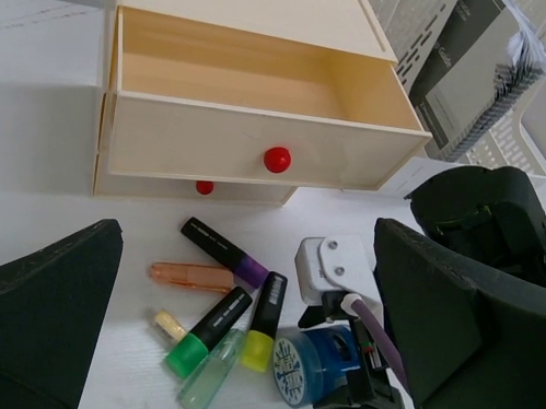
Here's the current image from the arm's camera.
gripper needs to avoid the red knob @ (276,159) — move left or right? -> left
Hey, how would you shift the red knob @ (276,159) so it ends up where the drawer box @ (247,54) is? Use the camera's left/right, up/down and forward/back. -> left: 0.9 in; up: 4.1 in; forward: 4.1 in
